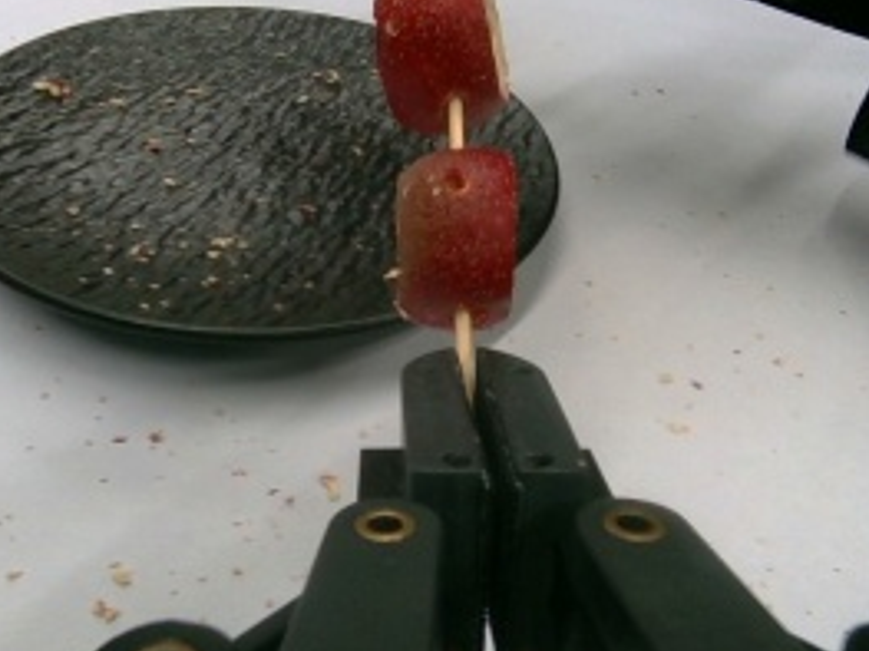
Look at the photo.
Can you tell me if the black textured plate at x=163, y=160 is right or left of the red fruit chunk at x=457, y=190 in this shot? Return JSON.
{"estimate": "left"}
In terms of width, is the red fruit chunk at x=457, y=190 smaller than 3 cm? Return JSON.
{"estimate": true}
Is the black textured plate at x=163, y=160 supposed to come closer to the camera or go farther from the camera to get to the red fruit chunk at x=457, y=190? Return JSON.
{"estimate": "closer"}
